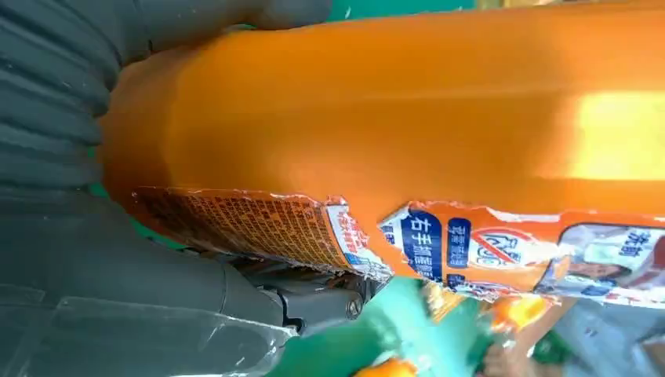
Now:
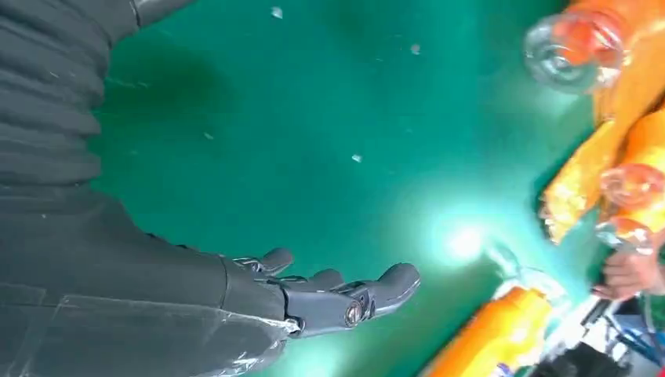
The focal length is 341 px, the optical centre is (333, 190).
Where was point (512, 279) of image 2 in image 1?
[390, 350]
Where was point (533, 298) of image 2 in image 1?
[402, 371]
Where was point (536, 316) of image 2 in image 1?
out of view
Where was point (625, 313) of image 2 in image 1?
out of view
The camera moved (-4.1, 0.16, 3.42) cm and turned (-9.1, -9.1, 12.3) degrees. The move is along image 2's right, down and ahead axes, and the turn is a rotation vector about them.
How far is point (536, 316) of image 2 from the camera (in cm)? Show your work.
Same point in image 1: out of view, so can't triangulate
Estimated depth ≈ 38.0 cm
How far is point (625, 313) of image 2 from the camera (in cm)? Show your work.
Same point in image 1: out of view, so can't triangulate
Estimated depth ≈ 93.5 cm
